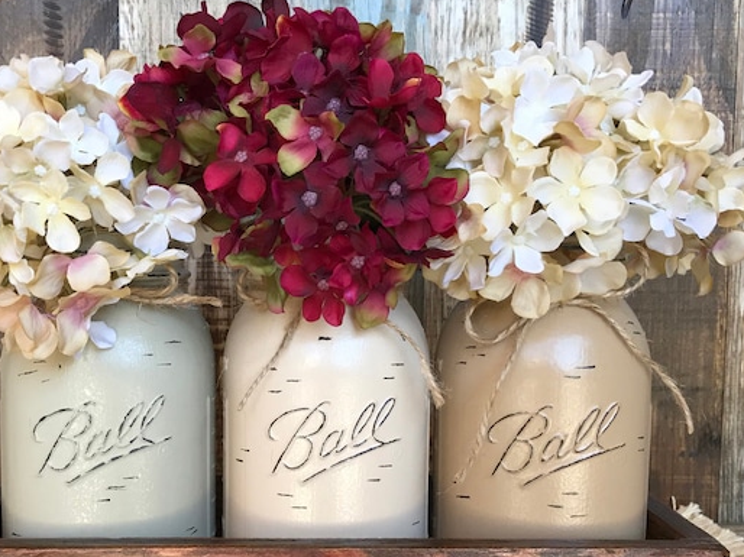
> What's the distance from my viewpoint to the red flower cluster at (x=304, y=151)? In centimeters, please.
Approx. 56.4 centimeters
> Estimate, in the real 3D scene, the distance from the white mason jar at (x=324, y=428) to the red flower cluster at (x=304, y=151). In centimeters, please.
Approx. 12.7 centimeters
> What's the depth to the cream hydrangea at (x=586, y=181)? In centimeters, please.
Approx. 59.4 centimeters
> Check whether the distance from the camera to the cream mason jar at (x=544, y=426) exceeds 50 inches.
No
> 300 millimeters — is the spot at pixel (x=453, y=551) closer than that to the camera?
No
